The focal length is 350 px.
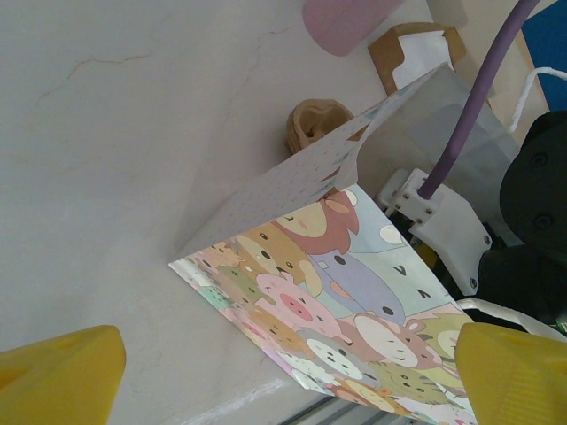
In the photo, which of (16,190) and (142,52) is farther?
(142,52)

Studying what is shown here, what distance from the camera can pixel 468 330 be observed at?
0.088m

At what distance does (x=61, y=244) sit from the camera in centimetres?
30.2

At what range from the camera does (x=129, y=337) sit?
1.027 ft

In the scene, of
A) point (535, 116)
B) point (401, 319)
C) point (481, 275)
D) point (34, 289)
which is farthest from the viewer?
point (535, 116)

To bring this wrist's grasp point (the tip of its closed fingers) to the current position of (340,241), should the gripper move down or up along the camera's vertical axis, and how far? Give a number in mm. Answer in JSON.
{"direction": "up", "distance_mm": 20}

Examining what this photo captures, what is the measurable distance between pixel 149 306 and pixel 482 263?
280mm

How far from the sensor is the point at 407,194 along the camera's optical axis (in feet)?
0.664

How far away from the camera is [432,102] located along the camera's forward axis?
0.220 m

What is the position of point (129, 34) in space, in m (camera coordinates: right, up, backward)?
(-0.170, 0.196, -0.380)

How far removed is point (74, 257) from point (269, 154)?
9.54 inches

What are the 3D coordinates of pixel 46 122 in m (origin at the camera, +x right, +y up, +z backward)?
(-0.219, 0.082, -0.318)

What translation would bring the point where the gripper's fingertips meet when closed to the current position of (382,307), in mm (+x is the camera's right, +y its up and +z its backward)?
(49, -14, -85)

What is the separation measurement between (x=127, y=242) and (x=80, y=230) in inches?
1.61

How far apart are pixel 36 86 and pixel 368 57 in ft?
1.611

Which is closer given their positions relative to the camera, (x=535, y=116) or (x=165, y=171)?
(x=165, y=171)

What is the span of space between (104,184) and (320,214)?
0.252 meters

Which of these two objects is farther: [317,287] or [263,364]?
[263,364]

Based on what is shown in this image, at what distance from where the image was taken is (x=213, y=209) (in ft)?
1.258

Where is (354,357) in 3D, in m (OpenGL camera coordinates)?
(0.049, -0.101, -0.242)

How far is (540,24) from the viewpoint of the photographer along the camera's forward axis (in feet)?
2.097

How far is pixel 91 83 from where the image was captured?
347mm

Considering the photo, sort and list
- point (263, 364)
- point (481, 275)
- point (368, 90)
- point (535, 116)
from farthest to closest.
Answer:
point (535, 116) → point (368, 90) → point (263, 364) → point (481, 275)

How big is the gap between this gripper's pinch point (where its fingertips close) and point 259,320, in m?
0.221

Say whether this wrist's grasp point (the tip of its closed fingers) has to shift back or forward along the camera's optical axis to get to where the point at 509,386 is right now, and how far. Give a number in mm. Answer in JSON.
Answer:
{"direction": "back", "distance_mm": 21}

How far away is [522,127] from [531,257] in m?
0.629

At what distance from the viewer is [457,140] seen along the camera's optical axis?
6.61 inches
